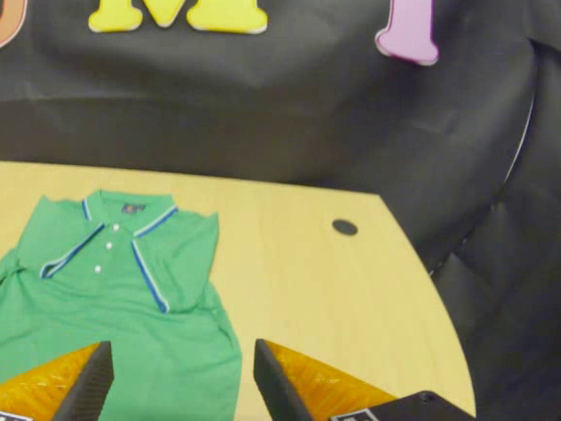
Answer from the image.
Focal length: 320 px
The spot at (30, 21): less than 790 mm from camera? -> yes
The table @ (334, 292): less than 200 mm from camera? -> no
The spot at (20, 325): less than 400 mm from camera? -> yes
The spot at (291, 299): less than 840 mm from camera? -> yes
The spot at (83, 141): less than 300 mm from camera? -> no
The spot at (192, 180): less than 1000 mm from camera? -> yes
